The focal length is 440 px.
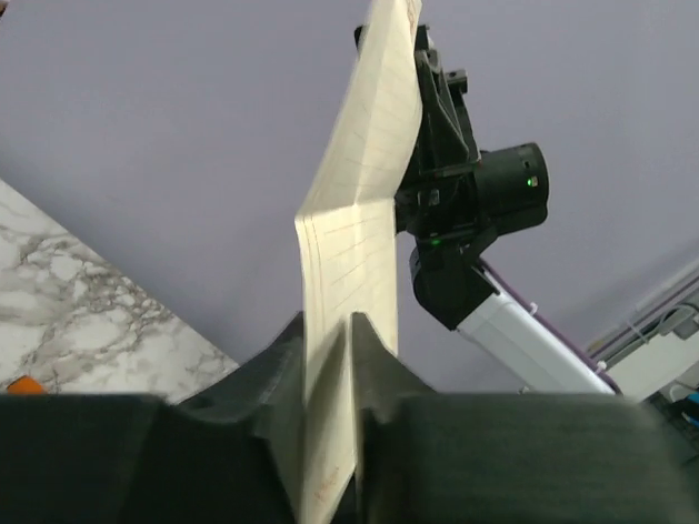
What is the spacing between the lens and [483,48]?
0.603 meters

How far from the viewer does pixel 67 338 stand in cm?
55.9

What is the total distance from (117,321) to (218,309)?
173 millimetres

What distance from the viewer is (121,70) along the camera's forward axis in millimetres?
649

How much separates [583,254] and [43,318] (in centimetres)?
79.1

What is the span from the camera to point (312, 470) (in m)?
0.122

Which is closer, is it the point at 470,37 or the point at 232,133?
the point at 470,37

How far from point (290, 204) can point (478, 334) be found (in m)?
0.402

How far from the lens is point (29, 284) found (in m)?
0.575

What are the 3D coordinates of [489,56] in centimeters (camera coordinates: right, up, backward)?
(19.6, 28.8, -60.6)

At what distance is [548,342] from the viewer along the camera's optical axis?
0.403m

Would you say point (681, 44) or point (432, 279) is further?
point (681, 44)

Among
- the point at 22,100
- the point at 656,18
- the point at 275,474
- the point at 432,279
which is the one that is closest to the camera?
the point at 275,474

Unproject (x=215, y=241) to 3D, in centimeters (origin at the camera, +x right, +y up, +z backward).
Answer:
(-22.5, 3.4, -73.0)

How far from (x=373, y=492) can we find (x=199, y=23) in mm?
705

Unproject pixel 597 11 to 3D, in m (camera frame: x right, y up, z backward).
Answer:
(0.332, 0.335, -0.578)

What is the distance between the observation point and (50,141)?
692mm

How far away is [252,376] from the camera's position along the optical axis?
3.50 inches

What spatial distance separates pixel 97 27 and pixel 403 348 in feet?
2.281

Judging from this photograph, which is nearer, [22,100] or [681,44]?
[681,44]

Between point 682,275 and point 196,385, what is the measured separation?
2.593 ft

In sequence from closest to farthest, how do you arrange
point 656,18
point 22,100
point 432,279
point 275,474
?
point 275,474, point 432,279, point 656,18, point 22,100

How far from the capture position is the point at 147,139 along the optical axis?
2.234ft
